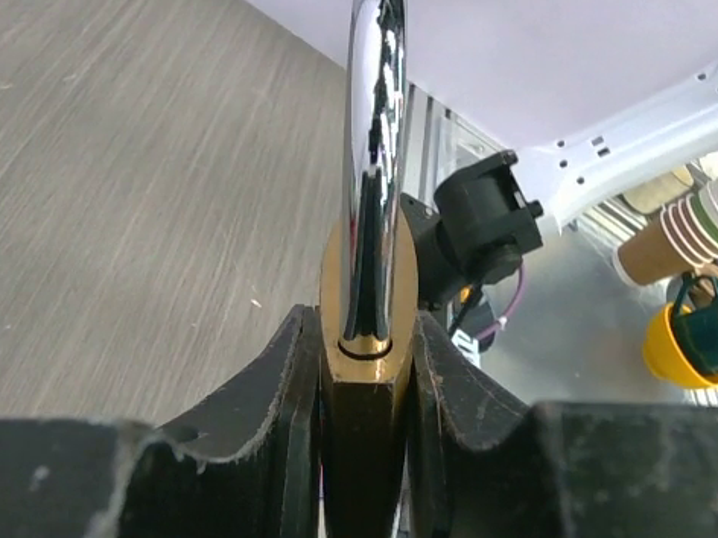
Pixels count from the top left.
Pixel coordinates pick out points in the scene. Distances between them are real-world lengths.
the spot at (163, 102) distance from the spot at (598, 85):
52.4 centimetres
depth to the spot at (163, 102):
49.8 centimetres
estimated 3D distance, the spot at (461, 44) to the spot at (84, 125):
45.3 centimetres
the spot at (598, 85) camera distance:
72.7 centimetres
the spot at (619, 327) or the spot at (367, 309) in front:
the spot at (367, 309)
